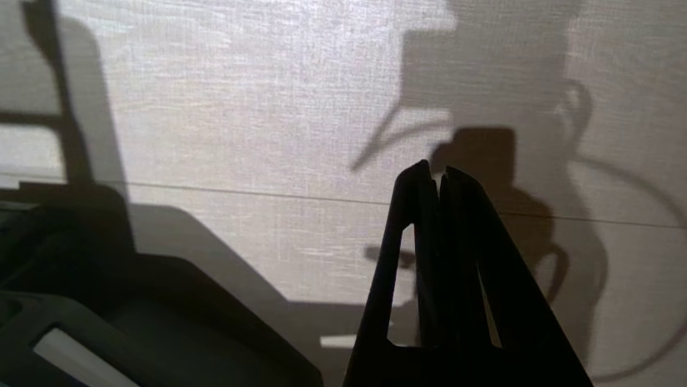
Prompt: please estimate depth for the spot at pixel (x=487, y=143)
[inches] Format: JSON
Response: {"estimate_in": 18.0}

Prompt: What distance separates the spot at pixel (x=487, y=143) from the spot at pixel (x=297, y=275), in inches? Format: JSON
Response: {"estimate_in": 8.6}

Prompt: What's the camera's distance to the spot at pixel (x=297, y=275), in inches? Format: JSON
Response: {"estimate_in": 20.7}

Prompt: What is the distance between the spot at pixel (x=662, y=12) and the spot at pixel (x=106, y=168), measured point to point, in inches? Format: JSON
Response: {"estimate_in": 19.3}

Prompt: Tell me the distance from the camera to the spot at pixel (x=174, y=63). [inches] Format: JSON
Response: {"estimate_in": 18.3}

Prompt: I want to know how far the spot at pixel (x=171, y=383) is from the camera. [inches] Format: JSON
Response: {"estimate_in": 14.4}

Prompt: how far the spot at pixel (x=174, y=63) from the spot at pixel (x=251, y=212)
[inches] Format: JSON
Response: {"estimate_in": 5.7}

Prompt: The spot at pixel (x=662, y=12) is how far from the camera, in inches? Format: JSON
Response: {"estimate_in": 15.9}

